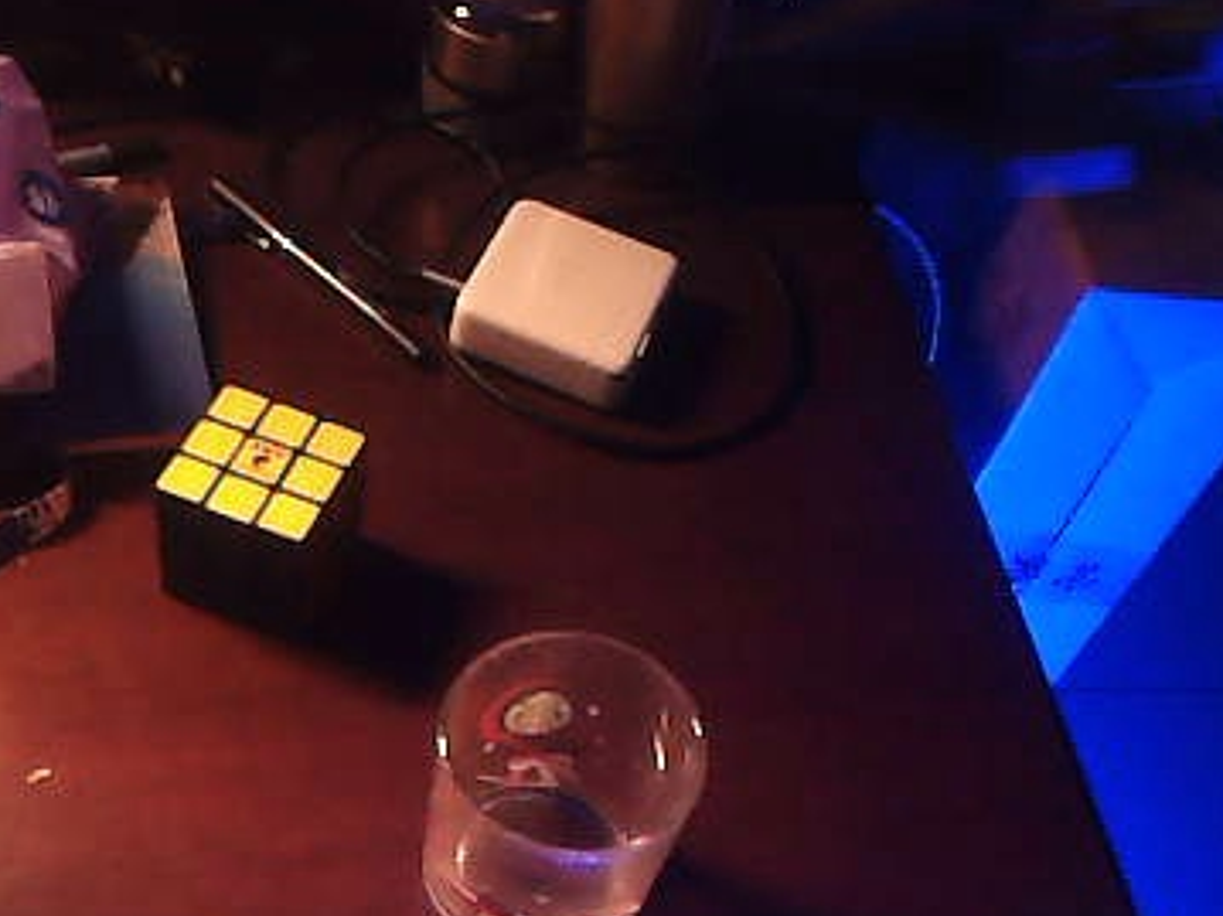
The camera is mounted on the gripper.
<question>What's the actual width across the white adapter @ x=563, y=297? [mm]</question>
<answer>79</answer>
<question>Depth reading at the white adapter @ x=563, y=297? [mm]</question>
<answer>647</answer>
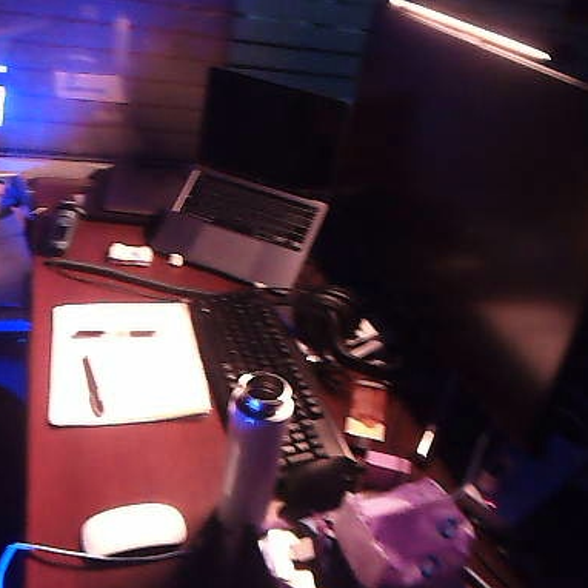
<question>What's the actual width across the mouse @ x=139, y=530? [mm]</question>
<answer>62</answer>
<question>Depth reading at the mouse @ x=139, y=530? [mm]</question>
<answer>805</answer>
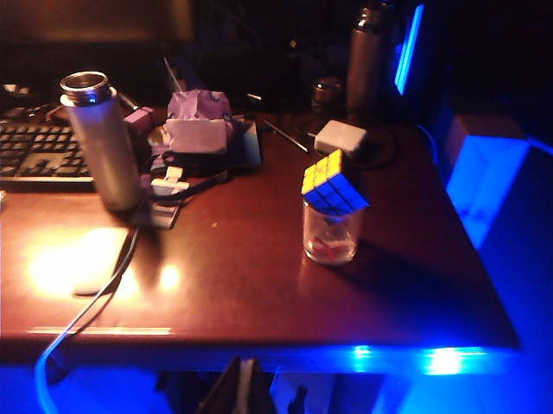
<question>Depth reading at the bottle @ x=89, y=99? [mm]</question>
<answer>496</answer>
